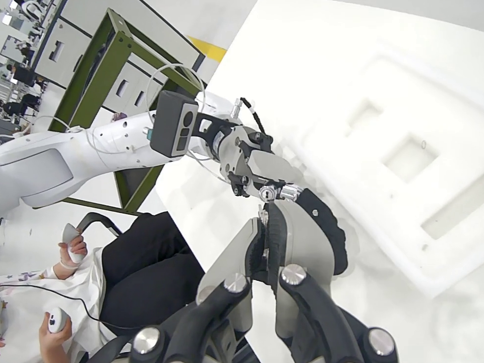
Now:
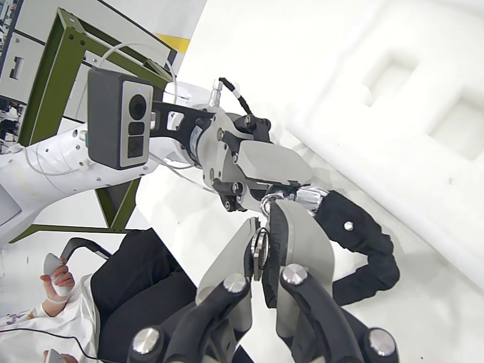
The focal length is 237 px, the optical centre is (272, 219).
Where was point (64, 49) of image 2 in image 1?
[113, 49]
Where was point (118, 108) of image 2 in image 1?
[177, 119]
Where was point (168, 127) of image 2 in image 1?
[200, 130]
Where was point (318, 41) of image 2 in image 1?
[320, 81]
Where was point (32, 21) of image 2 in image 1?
[77, 11]
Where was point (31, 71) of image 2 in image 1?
[70, 57]
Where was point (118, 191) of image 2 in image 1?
[135, 176]
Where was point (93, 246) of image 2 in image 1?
[107, 222]
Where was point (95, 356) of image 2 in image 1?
[97, 318]
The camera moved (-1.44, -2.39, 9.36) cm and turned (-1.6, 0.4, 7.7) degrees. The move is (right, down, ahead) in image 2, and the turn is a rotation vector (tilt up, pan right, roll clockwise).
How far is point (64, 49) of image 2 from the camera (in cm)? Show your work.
Same point in image 1: (113, 49)
Lens distortion: too large to triangulate
Estimated depth ≈ 52.9 cm
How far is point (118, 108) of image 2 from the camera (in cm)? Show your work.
Same point in image 1: (177, 119)
Lens distortion: small
With the camera's turn undone = (177, 119) rotated by (1.6, -0.4, -7.7) degrees = (161, 125)
Parallax in x = 161 − 118 = 43 px
Pixels from centre = 161 − 272 = -111 px
Depth = (focal length × move right − pixels from centre × move ahead) ÷ parallax = (237 × (-1.44) − (-111) × 9.36) ÷ 43 = (-341.28 − (-1038.96)) ÷ 43 = 697.68 ÷ 43 = 16.2 cm
